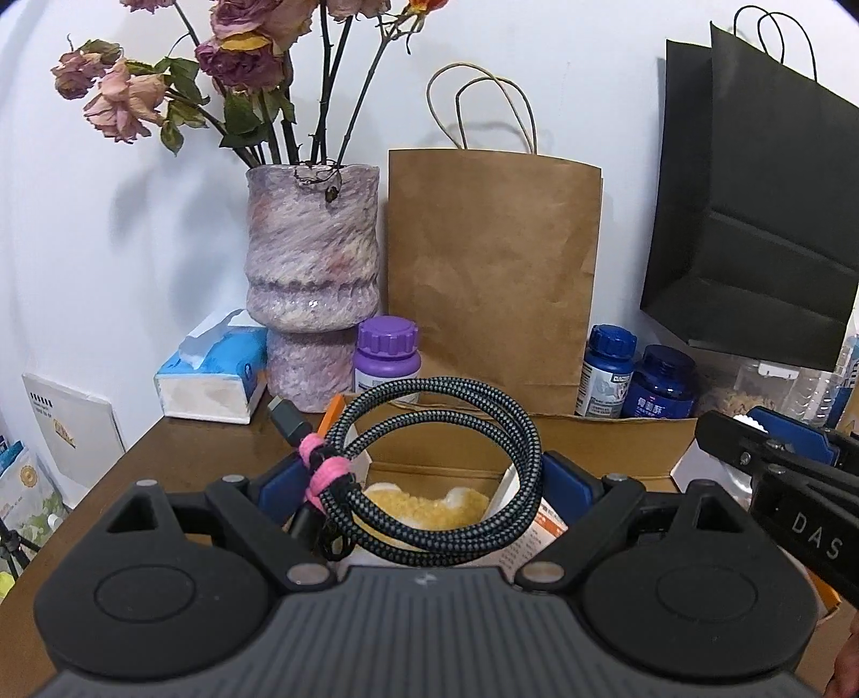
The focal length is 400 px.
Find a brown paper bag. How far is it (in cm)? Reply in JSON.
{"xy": [493, 236], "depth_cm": 35.0}
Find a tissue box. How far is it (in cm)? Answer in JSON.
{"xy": [213, 379], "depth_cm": 34.6}
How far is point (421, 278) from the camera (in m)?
0.387
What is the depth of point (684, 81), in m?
0.273
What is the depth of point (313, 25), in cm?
32.7
